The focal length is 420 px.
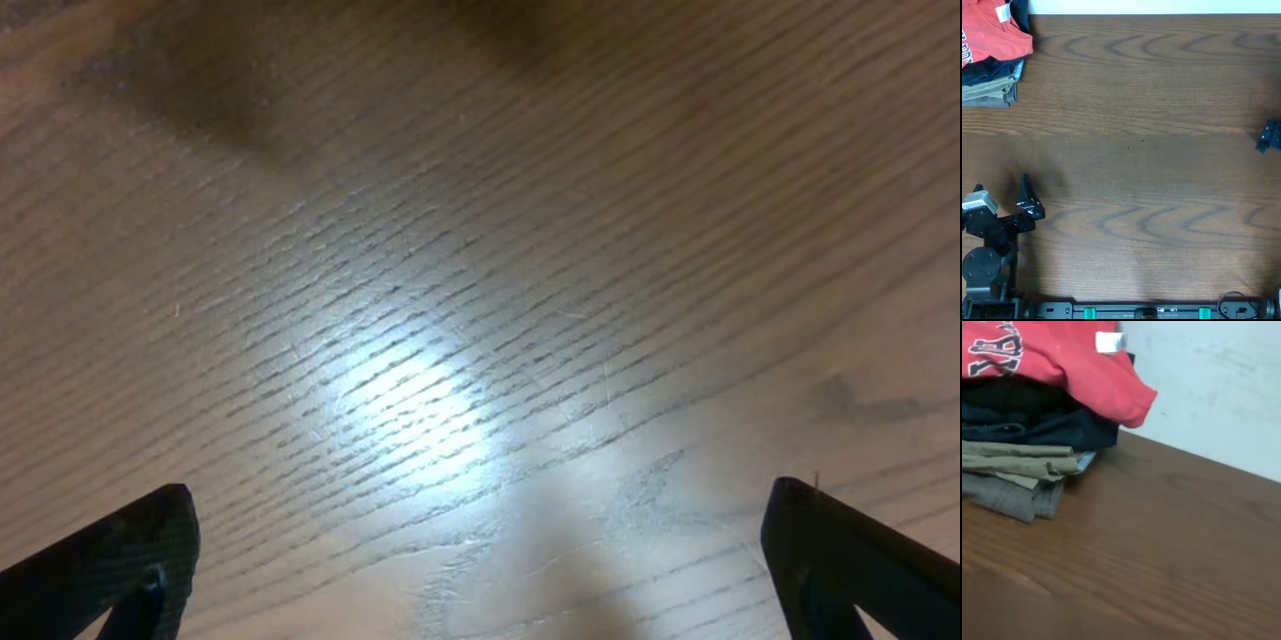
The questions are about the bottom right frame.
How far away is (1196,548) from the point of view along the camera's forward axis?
426mm

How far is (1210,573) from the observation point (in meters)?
0.399

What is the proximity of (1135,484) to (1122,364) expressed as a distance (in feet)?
0.469

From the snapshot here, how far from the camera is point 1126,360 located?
427 millimetres

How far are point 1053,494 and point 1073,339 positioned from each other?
0.521ft

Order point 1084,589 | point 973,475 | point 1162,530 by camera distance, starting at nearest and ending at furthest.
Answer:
point 1084,589 < point 973,475 < point 1162,530

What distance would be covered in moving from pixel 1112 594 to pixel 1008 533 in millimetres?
104

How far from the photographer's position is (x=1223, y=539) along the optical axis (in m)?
0.454

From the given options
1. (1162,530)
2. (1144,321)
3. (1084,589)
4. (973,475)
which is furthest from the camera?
(1144,321)

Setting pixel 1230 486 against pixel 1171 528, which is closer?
pixel 1171 528

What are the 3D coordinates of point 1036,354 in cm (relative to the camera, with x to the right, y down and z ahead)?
(-7.7, -11.4, 37.7)

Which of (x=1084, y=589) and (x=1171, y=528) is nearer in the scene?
(x=1084, y=589)

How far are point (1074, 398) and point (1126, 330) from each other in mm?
212

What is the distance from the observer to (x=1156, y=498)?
1.584 ft

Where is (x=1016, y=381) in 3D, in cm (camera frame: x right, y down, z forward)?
(-9.5, -9.0, 37.6)

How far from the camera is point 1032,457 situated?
0.387 m

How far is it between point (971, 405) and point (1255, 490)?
15.19 inches

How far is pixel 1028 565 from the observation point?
1.099 feet

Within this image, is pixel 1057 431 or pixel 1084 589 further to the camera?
pixel 1057 431

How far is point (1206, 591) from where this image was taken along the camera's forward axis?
37.5 centimetres

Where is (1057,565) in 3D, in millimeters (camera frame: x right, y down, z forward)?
(-54, 71, 345)

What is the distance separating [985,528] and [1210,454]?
372 millimetres

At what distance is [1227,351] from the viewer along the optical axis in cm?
55.3
